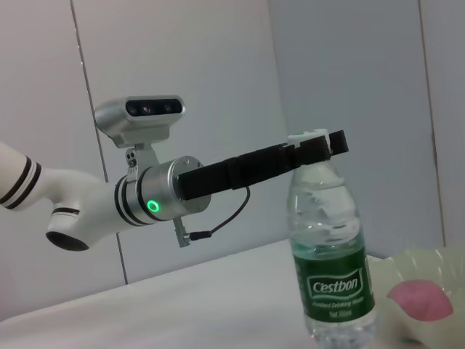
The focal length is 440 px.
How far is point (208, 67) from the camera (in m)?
0.884
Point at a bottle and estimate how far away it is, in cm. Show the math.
Pixel: (327, 238)
Opposite edges: (295, 263), (365, 250)
Apparent size = √((365 - 295)² + (263 - 250)²) = 71 px
Real size ≈ 5.8 cm
Distance from the camera = focal length × real size / apparent size = 440 × 5.8 / 71 = 35.9 cm
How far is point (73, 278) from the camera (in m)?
0.794
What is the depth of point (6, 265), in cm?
74.9
